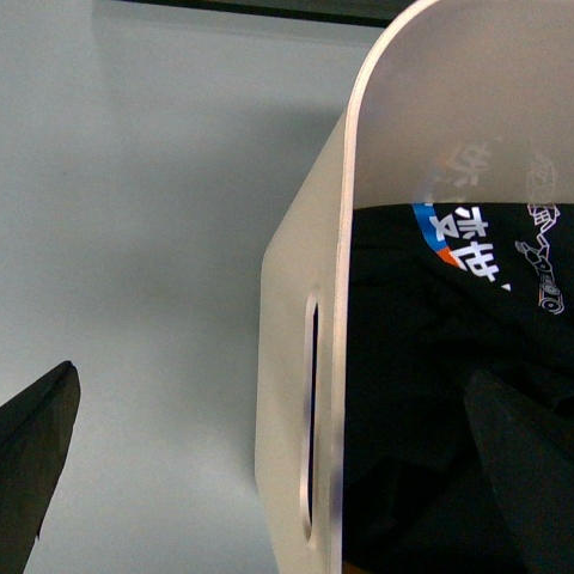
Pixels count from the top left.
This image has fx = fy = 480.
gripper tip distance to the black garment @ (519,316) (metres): 0.268
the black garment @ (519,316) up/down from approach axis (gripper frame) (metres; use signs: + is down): 0.097
